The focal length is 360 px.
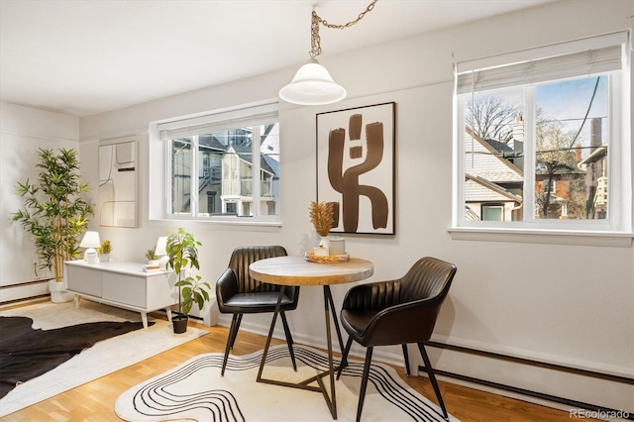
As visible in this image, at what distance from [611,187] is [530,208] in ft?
1.46

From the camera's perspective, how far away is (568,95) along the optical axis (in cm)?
233

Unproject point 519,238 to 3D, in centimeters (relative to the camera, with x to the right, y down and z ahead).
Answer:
(132, 18, 233)

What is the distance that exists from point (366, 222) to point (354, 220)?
0.34 ft

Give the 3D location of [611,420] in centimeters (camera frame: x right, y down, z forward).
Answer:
(167, 119, 202)

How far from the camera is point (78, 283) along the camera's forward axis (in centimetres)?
410

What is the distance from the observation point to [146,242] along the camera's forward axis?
4348 millimetres

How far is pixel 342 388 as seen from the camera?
2.32 metres

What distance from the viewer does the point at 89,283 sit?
13.1ft

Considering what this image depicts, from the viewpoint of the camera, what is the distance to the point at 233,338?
2.65 m

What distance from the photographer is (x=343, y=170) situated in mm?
2938

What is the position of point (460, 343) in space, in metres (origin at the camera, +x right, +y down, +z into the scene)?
(1.00, 0.92, 2.49)

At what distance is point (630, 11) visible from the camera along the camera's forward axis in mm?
2037

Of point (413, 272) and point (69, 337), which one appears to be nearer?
point (413, 272)

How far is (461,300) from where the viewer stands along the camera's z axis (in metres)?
2.51

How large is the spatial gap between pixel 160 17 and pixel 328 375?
2.69 meters

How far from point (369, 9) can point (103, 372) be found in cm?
306

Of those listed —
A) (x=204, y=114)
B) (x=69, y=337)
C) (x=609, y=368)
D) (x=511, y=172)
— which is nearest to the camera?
(x=609, y=368)

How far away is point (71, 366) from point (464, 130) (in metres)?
3.40

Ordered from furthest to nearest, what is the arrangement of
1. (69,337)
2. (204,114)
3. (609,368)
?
(204,114), (69,337), (609,368)

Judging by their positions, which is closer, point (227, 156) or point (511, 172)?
point (511, 172)

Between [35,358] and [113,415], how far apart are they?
1.27 meters

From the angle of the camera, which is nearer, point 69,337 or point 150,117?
point 69,337
